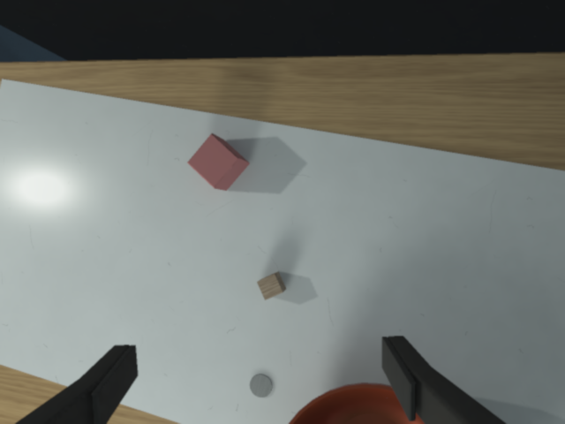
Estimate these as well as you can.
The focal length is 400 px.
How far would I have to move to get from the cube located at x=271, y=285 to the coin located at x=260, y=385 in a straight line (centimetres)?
Approximately 10.8 cm.
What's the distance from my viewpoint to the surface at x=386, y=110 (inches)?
Somewhere near 15.4 in.
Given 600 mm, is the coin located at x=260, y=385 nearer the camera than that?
Yep.
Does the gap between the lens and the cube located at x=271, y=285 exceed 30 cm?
Yep.
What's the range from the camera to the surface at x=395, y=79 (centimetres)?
Looks like 39.1 cm.
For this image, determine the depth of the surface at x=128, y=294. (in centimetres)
I'd estimate 44.2 cm.
